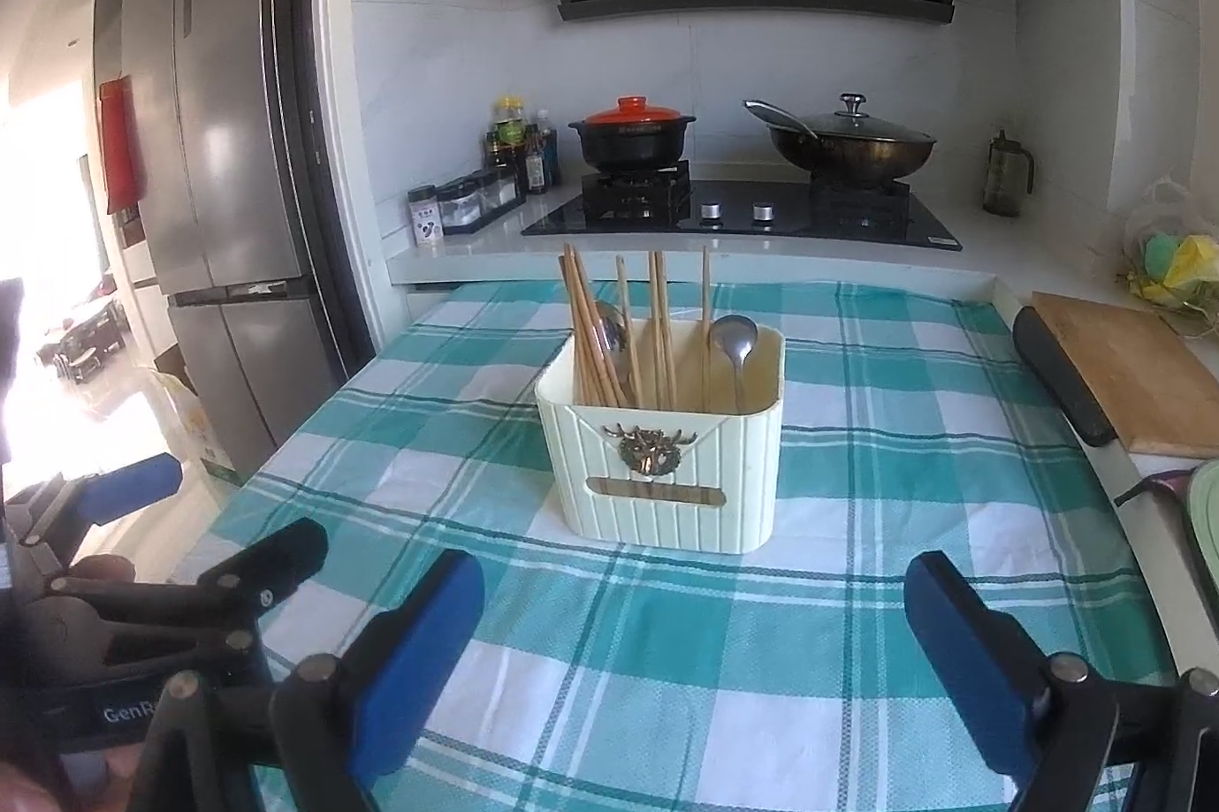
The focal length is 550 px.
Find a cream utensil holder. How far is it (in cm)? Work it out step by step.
Location: (682, 480)
Opposite edges: (543, 425), (779, 442)
Span in pixels = sqrt((779 - 543)^2 + (442 - 425)^2) = 237 px
True span: about 15.3 cm
Distance = focal length * true span / span in pixels = 550 * 15.3 / 237 = 35.5 cm
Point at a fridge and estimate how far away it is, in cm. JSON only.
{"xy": [270, 380], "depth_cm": 104.2}
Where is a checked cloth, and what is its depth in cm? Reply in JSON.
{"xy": [658, 739], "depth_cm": 26.6}
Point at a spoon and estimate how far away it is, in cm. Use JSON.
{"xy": [732, 337], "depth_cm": 41.0}
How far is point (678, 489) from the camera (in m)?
0.356
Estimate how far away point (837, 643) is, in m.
0.316
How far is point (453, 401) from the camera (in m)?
0.568
